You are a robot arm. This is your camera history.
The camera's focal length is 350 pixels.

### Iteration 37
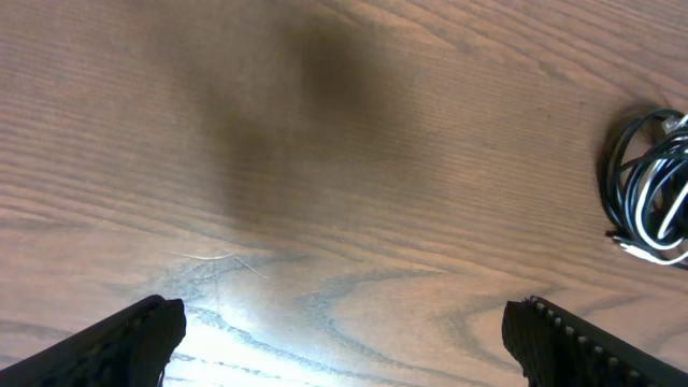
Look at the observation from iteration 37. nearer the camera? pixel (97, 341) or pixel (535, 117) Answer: pixel (97, 341)

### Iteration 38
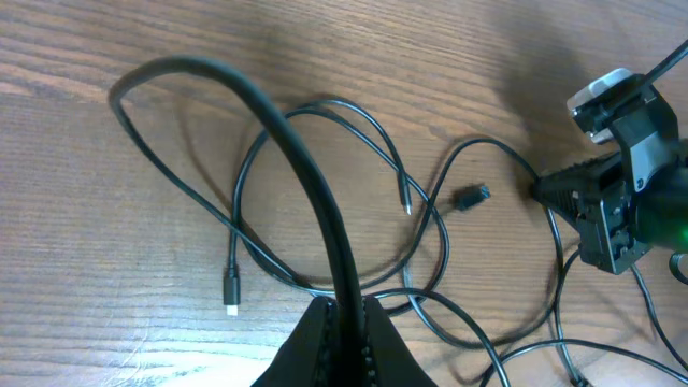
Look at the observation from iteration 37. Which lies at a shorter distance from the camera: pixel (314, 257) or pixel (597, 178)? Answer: pixel (314, 257)
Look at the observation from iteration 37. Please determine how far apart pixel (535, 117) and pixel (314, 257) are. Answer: 22.2 centimetres

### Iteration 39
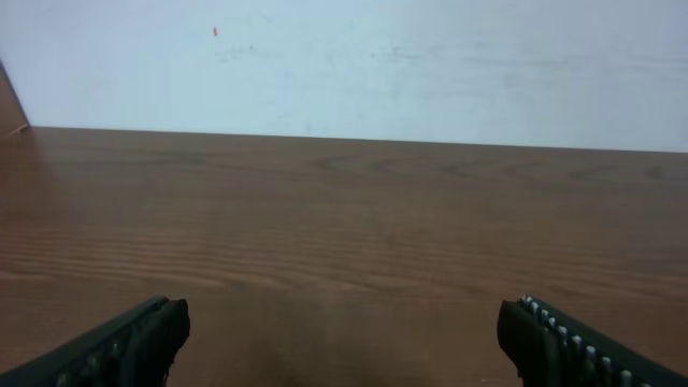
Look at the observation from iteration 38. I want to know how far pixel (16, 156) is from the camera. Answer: 22.6 centimetres
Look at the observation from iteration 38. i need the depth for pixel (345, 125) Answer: 29.4 centimetres
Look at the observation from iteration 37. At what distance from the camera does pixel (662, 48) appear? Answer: 33.6 centimetres
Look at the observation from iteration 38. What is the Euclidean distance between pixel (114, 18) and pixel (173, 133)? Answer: 9.5 centimetres
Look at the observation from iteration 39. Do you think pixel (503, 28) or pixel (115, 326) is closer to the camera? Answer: pixel (115, 326)
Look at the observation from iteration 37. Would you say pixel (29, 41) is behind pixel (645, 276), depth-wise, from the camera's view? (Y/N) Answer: N
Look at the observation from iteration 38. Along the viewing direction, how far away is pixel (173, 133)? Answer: 25.5 centimetres
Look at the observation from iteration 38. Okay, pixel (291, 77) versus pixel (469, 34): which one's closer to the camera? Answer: pixel (291, 77)
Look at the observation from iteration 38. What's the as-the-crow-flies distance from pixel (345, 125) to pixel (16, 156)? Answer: 22.7 centimetres
